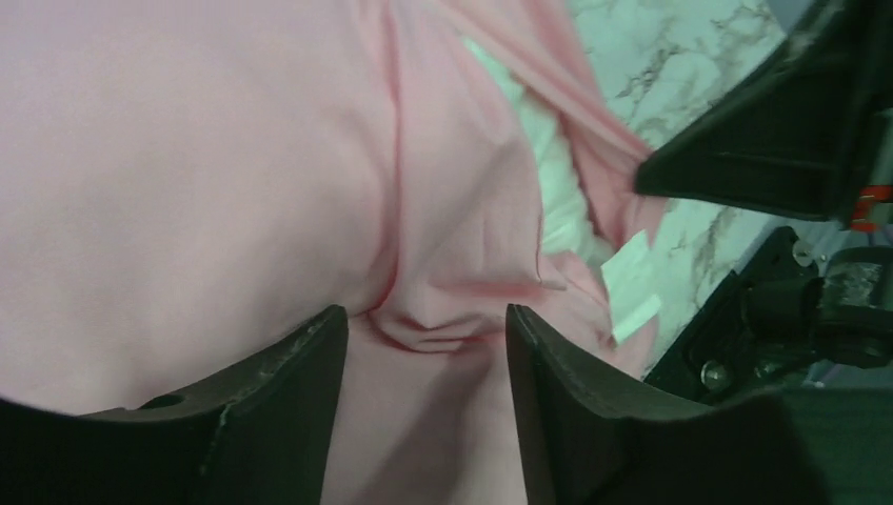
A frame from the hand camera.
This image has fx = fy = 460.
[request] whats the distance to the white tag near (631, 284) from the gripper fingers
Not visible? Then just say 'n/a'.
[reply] 12.3 centimeters
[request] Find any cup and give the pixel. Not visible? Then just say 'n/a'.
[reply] n/a
